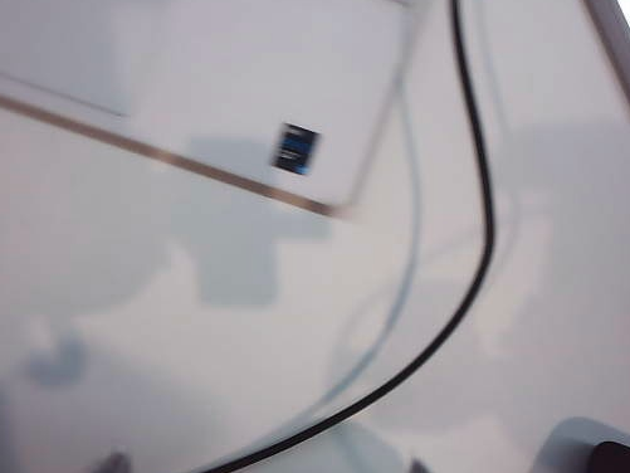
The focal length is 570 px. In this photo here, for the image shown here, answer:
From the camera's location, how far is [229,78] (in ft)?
0.748

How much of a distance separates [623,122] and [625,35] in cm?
3.4

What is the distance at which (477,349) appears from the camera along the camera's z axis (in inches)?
9.55

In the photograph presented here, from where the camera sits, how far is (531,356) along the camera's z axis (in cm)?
24.3

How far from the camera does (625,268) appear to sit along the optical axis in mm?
241

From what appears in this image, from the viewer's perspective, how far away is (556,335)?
24.3 centimetres

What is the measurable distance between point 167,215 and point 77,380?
79 mm

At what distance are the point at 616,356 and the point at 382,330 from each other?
0.330ft

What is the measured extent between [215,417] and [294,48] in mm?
155

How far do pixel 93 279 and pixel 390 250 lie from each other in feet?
0.405

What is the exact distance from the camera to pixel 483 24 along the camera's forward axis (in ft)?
0.770

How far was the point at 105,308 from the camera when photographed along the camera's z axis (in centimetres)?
23.8

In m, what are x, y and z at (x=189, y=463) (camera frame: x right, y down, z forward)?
(-0.053, 0.096, 0.243)

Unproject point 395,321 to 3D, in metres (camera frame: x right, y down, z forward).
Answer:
(0.034, 0.036, 0.241)

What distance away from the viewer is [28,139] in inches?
9.19

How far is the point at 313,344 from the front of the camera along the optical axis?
0.241 metres

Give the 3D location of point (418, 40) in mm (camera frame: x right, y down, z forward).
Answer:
(42, -79, 232)

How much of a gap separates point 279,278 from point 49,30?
0.436 ft
